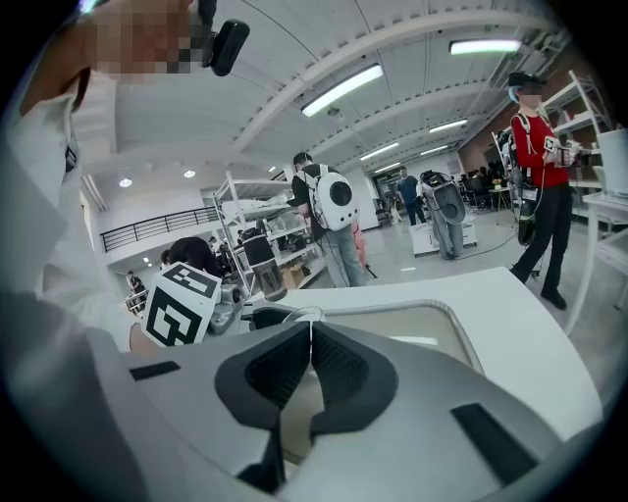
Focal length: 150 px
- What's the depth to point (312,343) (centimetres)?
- 10.0 centimetres.
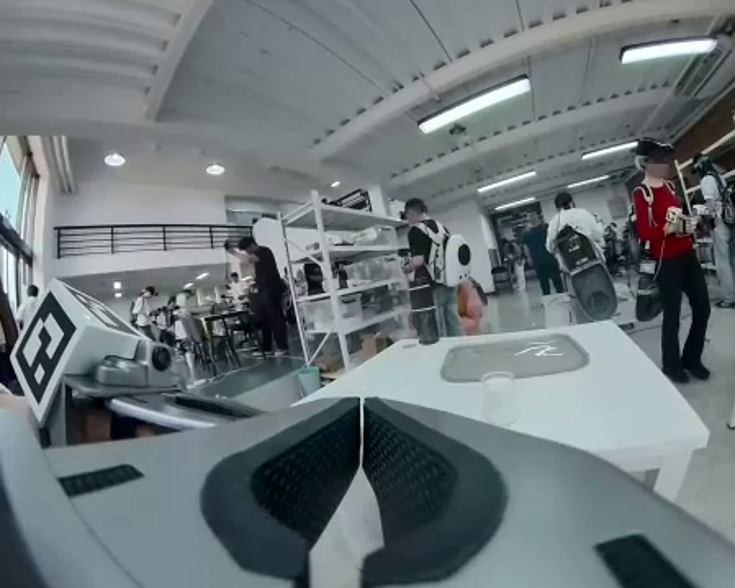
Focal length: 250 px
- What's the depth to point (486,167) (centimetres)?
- 461.9 centimetres.
